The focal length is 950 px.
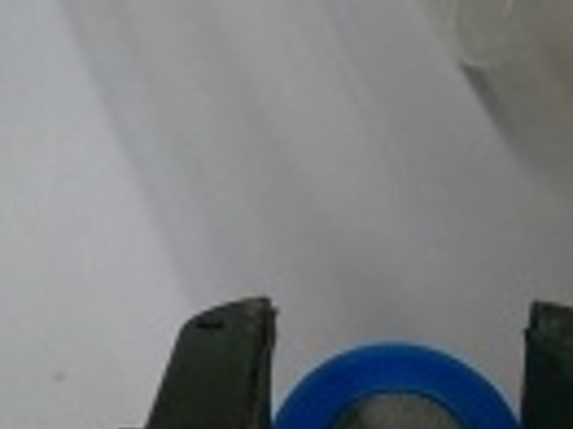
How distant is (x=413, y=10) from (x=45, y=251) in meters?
0.083

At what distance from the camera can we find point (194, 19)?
187mm

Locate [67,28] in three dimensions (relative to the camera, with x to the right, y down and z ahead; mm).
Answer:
(-42, -35, 187)

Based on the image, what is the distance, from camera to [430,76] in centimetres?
18.1

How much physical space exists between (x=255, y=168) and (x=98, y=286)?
0.035 metres

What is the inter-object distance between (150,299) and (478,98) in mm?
71

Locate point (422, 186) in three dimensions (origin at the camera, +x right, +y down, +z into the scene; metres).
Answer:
(0.024, -0.005, 0.171)

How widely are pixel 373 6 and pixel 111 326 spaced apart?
7.9cm

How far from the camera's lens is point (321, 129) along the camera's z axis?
17.6cm

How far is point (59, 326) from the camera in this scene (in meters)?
0.162

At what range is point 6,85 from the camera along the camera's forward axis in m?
0.182

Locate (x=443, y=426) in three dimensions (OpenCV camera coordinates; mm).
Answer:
(14, 19, 84)

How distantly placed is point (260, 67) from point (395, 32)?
0.088ft

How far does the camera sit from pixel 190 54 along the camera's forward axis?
0.184 metres

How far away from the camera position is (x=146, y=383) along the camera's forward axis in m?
0.157

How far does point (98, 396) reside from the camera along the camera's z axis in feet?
0.513

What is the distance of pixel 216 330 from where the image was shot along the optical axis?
0.094m
